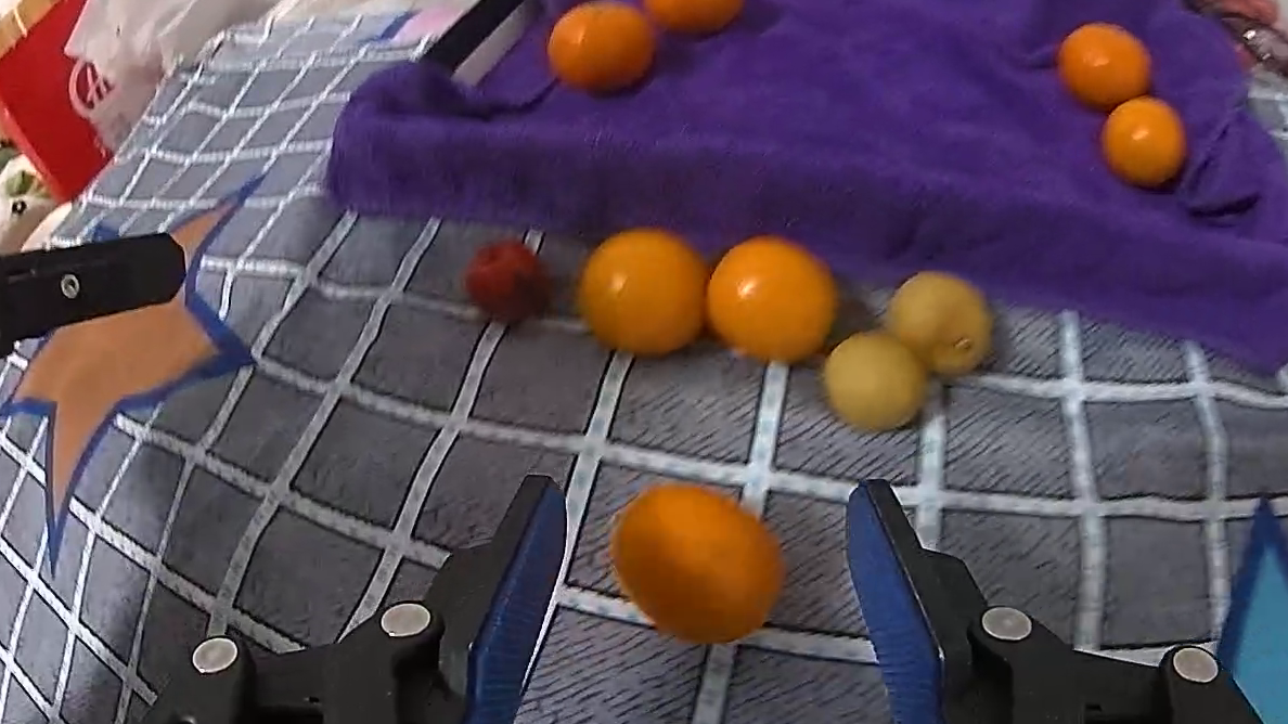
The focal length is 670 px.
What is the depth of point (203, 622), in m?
0.129
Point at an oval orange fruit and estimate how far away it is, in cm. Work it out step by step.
Location: (702, 567)
Opposite edges: (613, 527), (774, 600)
Span in the image = sqrt((774 - 613)^2 + (600 - 527)^2) = 177 px
True span ≈ 3.5 cm
Distance = focal length * true span / span in the image = 670 * 3.5 / 177 = 13.2 cm
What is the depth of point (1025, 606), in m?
0.131
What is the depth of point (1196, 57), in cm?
21.9
